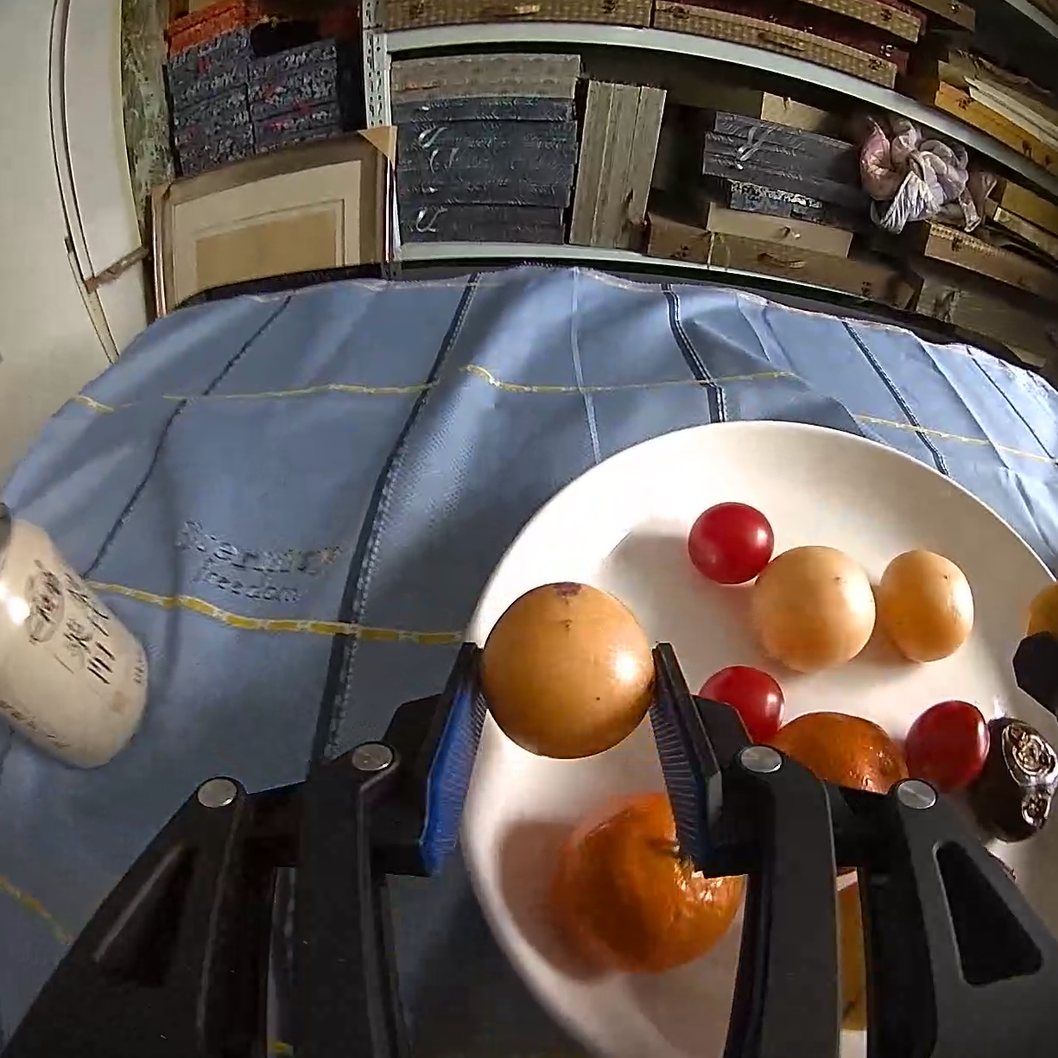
Operator: Do you know how wide the large yellow-orange fruit at <567, 658> is? (in centimeters)
Robot: 3.6 cm.
Operator: Out of the cherry tomato at <731, 537> and the large yellow-orange fruit at <567, 658>, which is closer in?
Robot: The large yellow-orange fruit.
